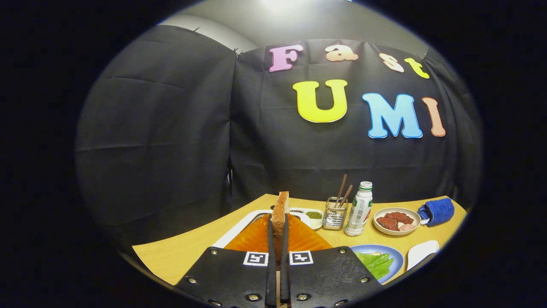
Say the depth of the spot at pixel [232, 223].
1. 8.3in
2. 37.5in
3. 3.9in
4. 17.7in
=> 4. 17.7in
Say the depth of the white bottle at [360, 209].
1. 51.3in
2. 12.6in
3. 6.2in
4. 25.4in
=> 2. 12.6in
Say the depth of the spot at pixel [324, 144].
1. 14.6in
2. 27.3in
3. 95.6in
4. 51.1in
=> 2. 27.3in
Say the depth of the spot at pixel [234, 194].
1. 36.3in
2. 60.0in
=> 1. 36.3in
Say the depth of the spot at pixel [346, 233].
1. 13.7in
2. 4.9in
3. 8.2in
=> 1. 13.7in
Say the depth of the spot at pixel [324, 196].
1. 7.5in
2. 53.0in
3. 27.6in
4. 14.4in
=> 3. 27.6in
